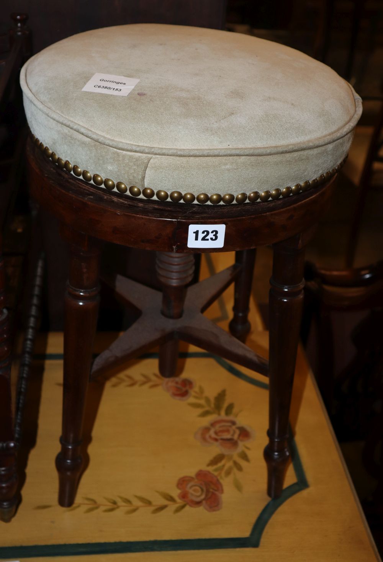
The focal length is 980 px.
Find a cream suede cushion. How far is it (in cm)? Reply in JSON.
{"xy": [189, 108], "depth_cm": 98.1}
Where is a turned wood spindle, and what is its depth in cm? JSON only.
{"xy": [172, 300], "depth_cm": 132.5}
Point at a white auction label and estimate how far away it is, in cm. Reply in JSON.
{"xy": [110, 84], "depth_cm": 101.6}
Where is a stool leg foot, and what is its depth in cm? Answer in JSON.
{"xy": [76, 355], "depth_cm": 112.3}
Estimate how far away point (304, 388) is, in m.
1.48
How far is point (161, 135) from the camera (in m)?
0.96
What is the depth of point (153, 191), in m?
0.97
